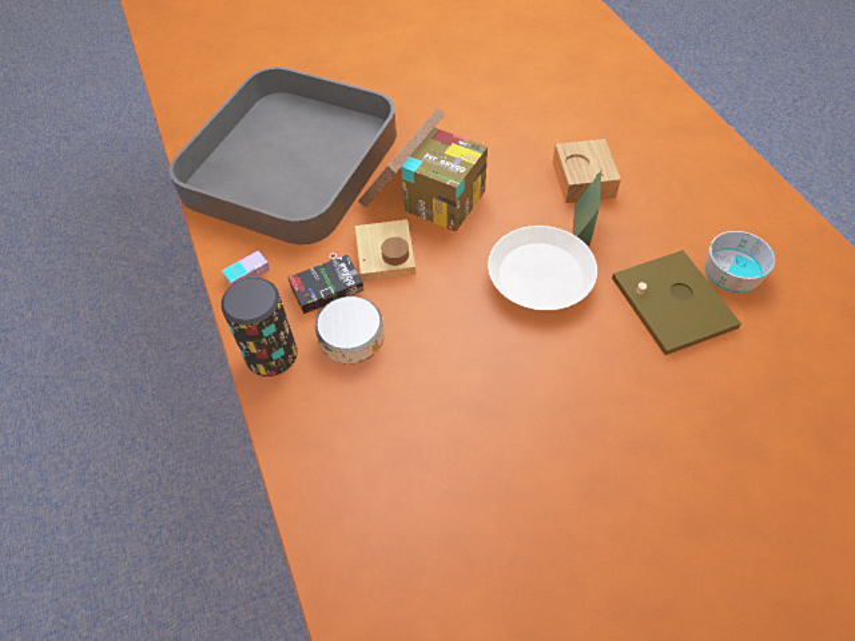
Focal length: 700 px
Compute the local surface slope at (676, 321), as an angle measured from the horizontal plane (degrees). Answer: 0 deg.
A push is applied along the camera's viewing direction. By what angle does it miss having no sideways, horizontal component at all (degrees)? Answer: 35 deg.
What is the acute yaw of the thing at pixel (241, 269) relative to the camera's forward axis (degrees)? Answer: 55 deg.
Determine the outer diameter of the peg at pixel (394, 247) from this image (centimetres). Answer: 3.7 centimetres.
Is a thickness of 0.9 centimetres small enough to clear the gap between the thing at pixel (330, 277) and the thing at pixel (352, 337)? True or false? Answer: True.
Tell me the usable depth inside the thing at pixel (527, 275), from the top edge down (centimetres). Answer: 1.9 centimetres.
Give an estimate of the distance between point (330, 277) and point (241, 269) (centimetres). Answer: 12.4 centimetres.
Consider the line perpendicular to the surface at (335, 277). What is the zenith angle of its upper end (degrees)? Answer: 0 deg.
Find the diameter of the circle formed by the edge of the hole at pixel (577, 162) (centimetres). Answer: 3.5 centimetres.
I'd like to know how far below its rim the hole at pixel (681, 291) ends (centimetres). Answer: 0.4 centimetres.
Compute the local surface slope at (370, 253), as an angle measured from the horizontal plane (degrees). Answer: 1 deg.
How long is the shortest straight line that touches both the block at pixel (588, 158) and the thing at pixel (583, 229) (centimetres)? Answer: 0.7 centimetres.
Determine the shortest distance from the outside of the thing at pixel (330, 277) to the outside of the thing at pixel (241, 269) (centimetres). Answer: 4.0 centimetres.
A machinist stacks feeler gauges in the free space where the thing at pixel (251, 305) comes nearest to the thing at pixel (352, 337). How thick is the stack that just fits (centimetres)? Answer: 2.7 centimetres.
